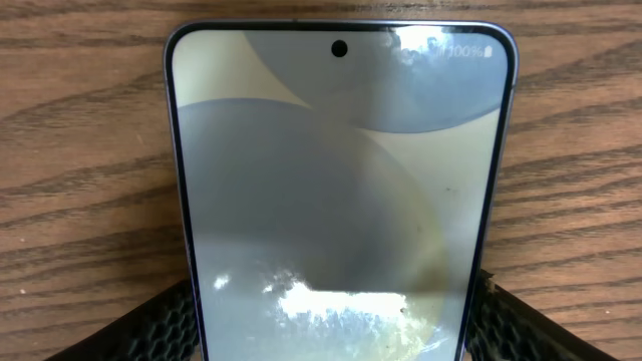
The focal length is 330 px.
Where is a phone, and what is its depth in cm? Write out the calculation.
Pixel: (339, 115)
Endpoints: (180, 190), (493, 190)
Size in the image = 493 - 180 = 313 px
True size: about 7.4 cm
Distance = focal length * true size / size in the image = 330 * 7.4 / 313 = 7.8 cm
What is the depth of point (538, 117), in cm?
8.0
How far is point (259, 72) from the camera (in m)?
0.070
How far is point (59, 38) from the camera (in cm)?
7.5
